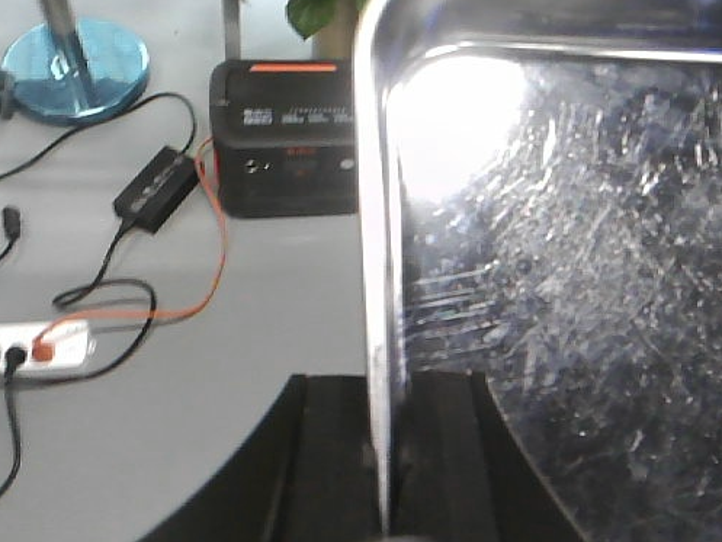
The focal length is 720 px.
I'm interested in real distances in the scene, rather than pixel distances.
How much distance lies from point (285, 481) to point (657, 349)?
105mm

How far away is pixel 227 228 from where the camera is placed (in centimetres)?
145.1

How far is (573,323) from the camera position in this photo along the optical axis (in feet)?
0.533

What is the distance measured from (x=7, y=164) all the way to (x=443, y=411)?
59.93 inches

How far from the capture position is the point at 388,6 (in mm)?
162

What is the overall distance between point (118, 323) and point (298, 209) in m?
0.489

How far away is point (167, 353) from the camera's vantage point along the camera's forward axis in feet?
3.778

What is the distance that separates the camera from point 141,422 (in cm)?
110.2

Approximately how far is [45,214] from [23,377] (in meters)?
0.333

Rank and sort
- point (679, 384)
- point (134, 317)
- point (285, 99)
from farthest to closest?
point (285, 99), point (134, 317), point (679, 384)

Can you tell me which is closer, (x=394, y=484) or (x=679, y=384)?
(x=394, y=484)

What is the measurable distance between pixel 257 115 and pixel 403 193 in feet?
4.487

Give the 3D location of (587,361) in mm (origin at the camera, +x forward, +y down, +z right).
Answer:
(162, 20, 50)

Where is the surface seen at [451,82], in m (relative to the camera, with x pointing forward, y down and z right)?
(0.171, -0.046, 0.022)

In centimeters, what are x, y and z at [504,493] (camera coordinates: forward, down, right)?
(9.0, 2.7, 1.8)

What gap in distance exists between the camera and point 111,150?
1.485m

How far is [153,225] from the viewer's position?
1.393 m

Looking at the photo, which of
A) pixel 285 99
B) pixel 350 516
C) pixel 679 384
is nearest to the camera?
pixel 350 516

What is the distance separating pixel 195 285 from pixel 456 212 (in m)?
1.142

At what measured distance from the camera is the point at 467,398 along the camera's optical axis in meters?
0.109

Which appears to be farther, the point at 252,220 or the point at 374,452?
the point at 252,220

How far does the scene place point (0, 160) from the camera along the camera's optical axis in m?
1.445

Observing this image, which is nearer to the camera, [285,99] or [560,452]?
[560,452]
